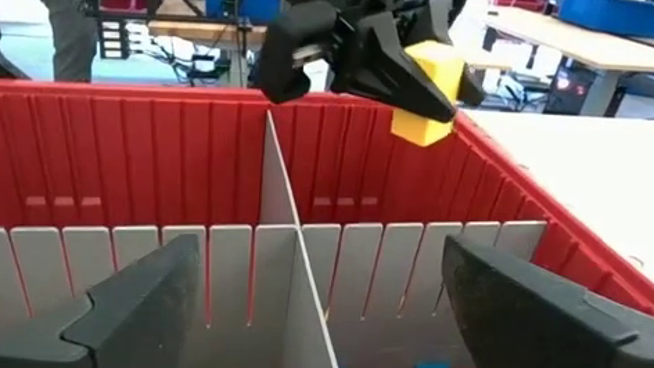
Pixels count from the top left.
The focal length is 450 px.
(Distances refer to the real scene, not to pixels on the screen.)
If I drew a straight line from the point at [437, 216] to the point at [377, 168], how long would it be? The Euclidean distance from the point at [437, 216] to the point at [377, 168] measures 97 mm.
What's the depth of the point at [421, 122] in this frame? The point at [421, 122] has a depth from the camera of 302 mm.
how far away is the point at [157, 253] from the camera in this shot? The point at [157, 253] lies at roughly 89 mm from the camera.
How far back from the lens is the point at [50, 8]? From the viewpoint of this photo, the point at [50, 8] is 1938 mm away.
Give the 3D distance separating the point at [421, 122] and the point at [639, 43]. The estimated distance from the point at [639, 43] to the point at [421, 122] is 2870 mm.
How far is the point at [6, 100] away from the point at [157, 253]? As the crow flies, the point at [6, 100] to the point at [157, 253] is 468 mm.
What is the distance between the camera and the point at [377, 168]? The range from the camera to the point at [377, 168] is 570 mm.
